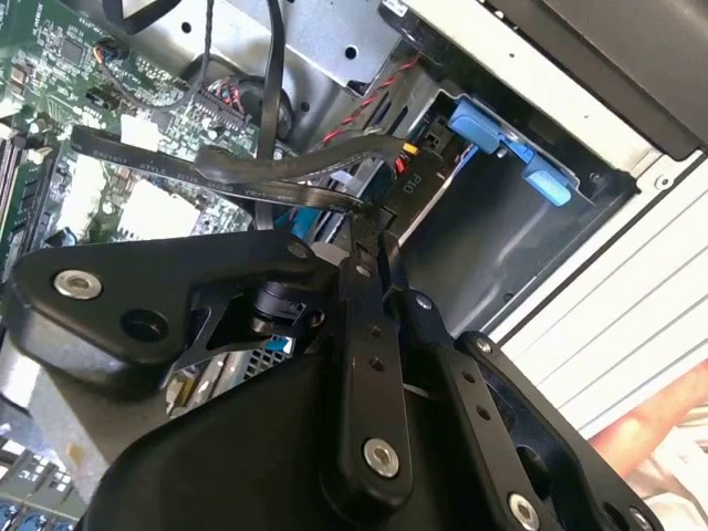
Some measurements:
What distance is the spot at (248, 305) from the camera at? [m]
0.105 metres
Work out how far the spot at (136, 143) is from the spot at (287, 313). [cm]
23.1 centimetres
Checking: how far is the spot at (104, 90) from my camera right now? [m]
0.265 metres
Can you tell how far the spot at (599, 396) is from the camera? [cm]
40.7 centimetres
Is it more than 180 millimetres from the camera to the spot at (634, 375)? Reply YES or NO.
YES
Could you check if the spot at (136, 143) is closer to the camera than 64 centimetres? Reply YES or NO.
YES
